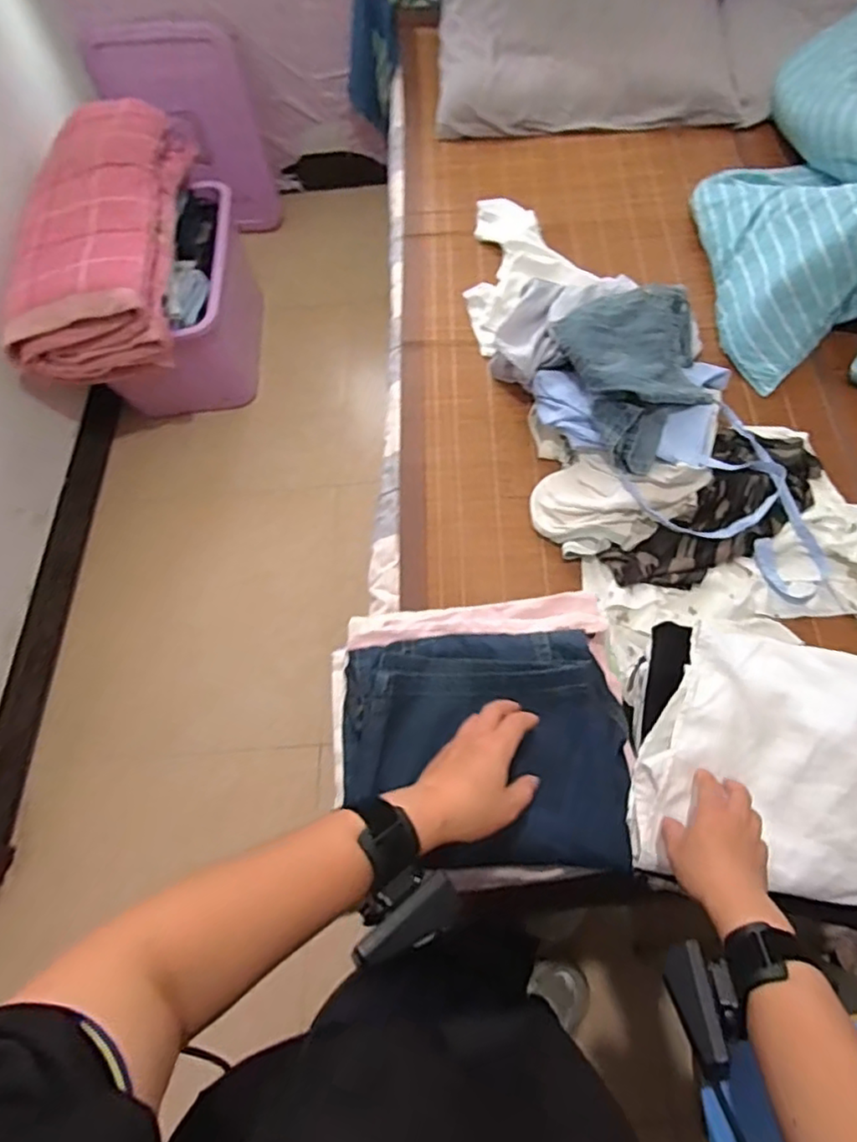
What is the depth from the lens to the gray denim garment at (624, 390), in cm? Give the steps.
Edge pixels: (571, 310), (647, 472)
Real size across the view ≈ 28.9 cm
Apparent size = √((647 − 571)² + (472 − 310)²) = 179 px
Focal length ≈ 630 px
Depth = focal length × real size / apparent size = 630 × 28.9 / 179 = 101.7 cm
